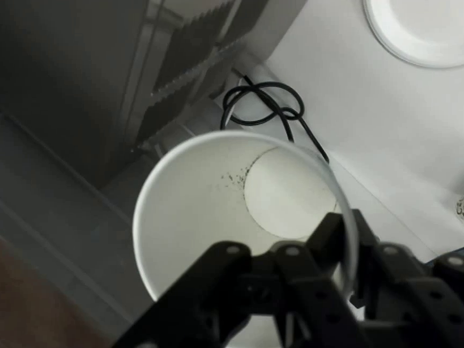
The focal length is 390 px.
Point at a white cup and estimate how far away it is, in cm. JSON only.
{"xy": [239, 188], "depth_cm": 22.2}
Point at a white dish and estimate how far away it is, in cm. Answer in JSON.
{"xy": [439, 33], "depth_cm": 59.1}
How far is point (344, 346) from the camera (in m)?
0.078
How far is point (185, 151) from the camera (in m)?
0.166
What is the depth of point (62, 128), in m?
0.463
